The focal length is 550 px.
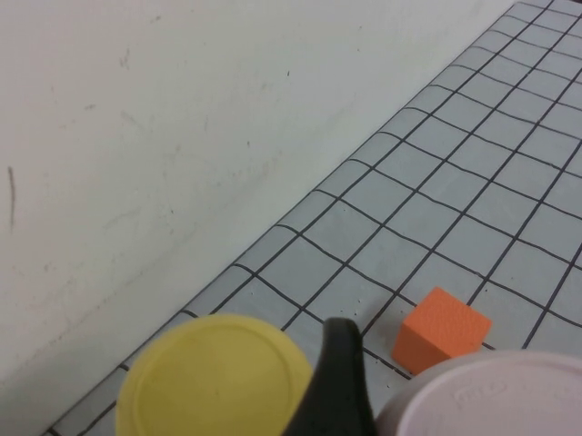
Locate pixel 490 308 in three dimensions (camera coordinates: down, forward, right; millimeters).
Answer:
(63, 408, 145)

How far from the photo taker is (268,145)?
1.239ft

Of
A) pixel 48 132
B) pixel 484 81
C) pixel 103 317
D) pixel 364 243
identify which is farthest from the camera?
pixel 484 81

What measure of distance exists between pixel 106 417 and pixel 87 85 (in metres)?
0.218

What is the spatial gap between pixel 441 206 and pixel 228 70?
252 mm

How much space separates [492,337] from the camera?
1.279ft

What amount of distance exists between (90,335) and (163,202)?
0.092 meters

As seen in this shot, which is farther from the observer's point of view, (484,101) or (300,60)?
(484,101)

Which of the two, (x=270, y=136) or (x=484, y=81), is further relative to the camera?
(x=484, y=81)

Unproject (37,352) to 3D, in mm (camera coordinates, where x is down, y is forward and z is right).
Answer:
(71, 303, -138)

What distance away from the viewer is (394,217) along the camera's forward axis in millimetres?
473

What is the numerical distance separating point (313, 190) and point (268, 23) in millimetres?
199

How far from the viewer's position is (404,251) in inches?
17.55

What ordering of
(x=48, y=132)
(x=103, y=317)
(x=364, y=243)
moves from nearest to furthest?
1. (x=48, y=132)
2. (x=103, y=317)
3. (x=364, y=243)

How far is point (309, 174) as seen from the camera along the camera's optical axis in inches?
17.93

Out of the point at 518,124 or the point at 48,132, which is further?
the point at 518,124

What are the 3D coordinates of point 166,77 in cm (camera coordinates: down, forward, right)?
(-7.0, 26.8, -6.1)

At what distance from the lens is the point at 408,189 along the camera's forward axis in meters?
0.497

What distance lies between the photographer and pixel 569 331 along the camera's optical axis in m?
0.401

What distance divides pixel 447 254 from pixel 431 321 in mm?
118

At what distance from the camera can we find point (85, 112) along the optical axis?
24.0 cm

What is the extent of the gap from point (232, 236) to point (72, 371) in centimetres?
13.7

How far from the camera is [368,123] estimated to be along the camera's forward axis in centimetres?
49.9
